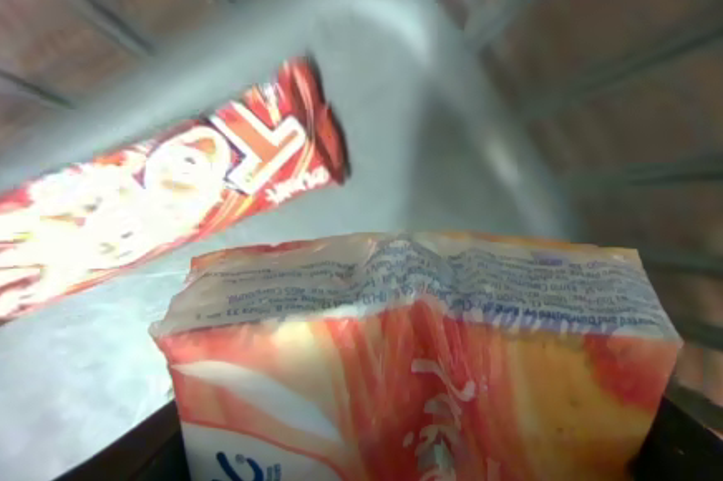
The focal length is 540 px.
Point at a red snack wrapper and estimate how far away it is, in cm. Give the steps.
Location: (98, 213)
Edge pixels: (84, 163), (128, 266)
Apparent size = √((128 - 84)² + (266 - 163)²) = 112 px
Real size ≈ 4.2 cm
Depth = focal length × real size / apparent size = 540 × 4.2 / 112 = 20.2 cm
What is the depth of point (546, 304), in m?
0.07
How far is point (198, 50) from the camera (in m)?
0.22
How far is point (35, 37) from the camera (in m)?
0.16
